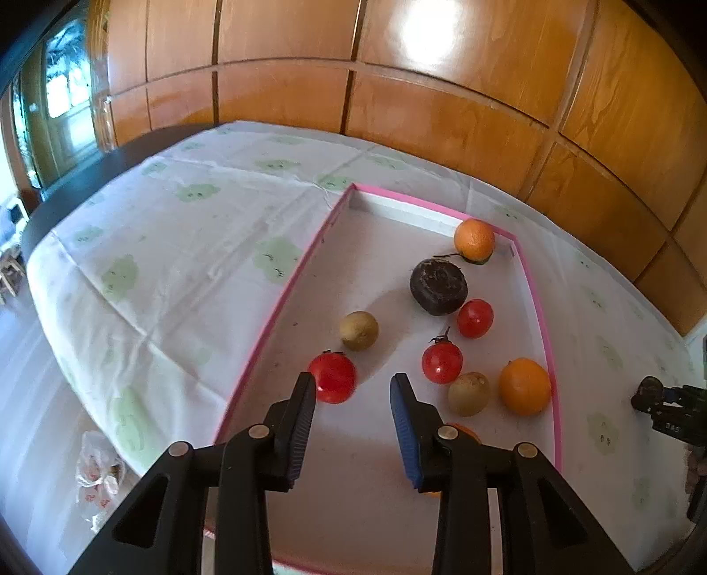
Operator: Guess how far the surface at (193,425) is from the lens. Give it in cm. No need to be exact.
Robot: 13 centimeters
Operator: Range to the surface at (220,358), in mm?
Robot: 156 millimeters
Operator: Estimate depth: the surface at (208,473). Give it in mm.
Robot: 60 millimeters
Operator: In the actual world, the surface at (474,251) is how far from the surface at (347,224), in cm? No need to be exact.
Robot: 12 centimeters
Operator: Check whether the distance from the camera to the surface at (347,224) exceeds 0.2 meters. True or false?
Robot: true
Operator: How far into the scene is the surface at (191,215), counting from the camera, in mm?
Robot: 247 millimeters
